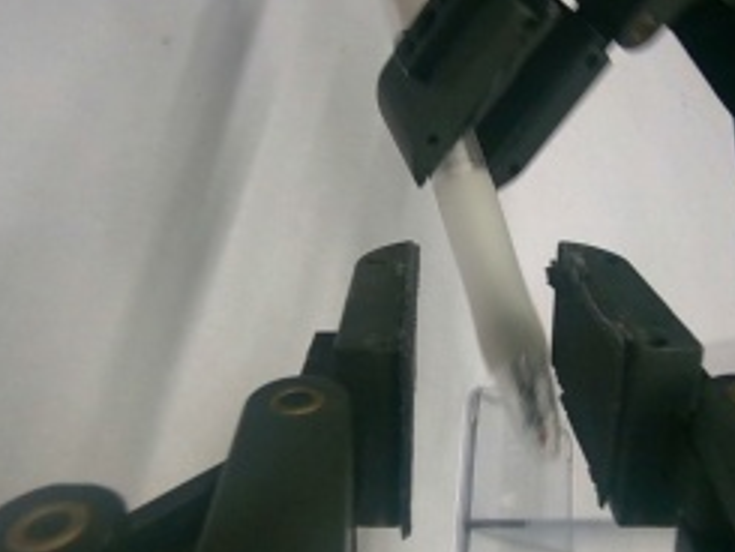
<question>Say the depth of the point at (x=493, y=40).
a. 5.0 cm
b. 16.8 cm
c. 9.2 cm</question>
<answer>c.</answer>
<question>Camera distance of the point at (x=76, y=430)?
a. 12.9 cm
b. 9.1 cm</question>
<answer>a.</answer>
<question>The point at (x=211, y=292) closer than 30 cm to the lens?
a. No
b. Yes</question>
<answer>b.</answer>
<question>The point at (x=301, y=7) — depth?
a. 210.2 cm
b. 20.1 cm
c. 96.1 cm
d. 43.9 cm</question>
<answer>b.</answer>
<question>Looking at this photo, what's the depth of the point at (x=247, y=289)?
a. 25.9 cm
b. 16.2 cm</question>
<answer>b.</answer>
<question>Where along the depth axis is the point at (x=637, y=457), counting from the camera?
a. 4.2 cm
b. 6.8 cm
c. 1.6 cm
d. 2.6 cm</question>
<answer>b.</answer>
<question>What distance separates the point at (x=430, y=484) from the camera?
a. 18.6 cm
b. 5.4 cm
c. 8.1 cm
d. 12.3 cm</question>
<answer>a.</answer>
<question>The point at (x=211, y=292) to the point at (x=76, y=430), how far?
a. 8.6 cm
b. 18.2 cm
c. 2.0 cm
d. 4.1 cm</question>
<answer>d.</answer>
